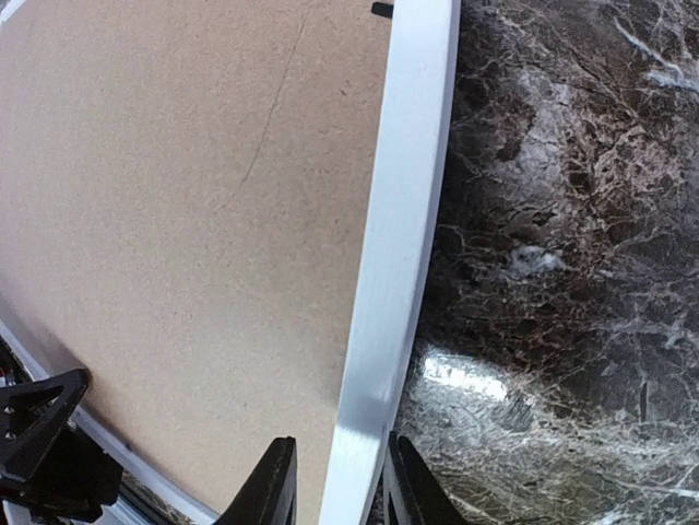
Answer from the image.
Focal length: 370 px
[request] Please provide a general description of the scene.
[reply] A flat brown panel with white edging fills the left side of the view, and a dark, marbled surface with pale veins lies to the right. A long white strip runs along the panel's right edge, with two black gripper fingers positioned around its lower part. Another black gripper-like device is visible at the lower left.
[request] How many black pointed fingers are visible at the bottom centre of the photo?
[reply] Two.
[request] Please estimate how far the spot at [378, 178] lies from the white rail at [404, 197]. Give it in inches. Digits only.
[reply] 0.3
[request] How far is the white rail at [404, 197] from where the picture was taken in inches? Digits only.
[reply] 3.6
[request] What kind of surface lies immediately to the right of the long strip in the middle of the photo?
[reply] A dark, marbled surface.
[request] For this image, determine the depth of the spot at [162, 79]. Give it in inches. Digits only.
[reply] 5.4
